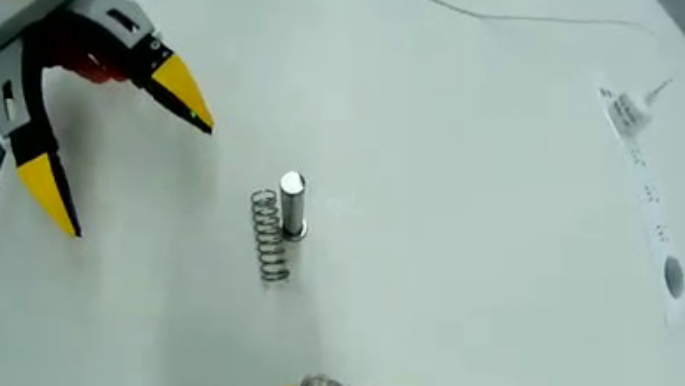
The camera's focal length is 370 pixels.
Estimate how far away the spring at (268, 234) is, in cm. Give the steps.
Actual span ≈ 5.6 cm
Edges: (262, 189), (275, 280)
Apparent span = √((275 − 262)² + (280 − 189)²) = 92 px
Distance = focal length × actual span ÷ apparent span = 370 × 5.6 ÷ 92 = 22.5 cm
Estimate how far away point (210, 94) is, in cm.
25.4
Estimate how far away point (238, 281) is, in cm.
20.4
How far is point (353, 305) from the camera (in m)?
0.205
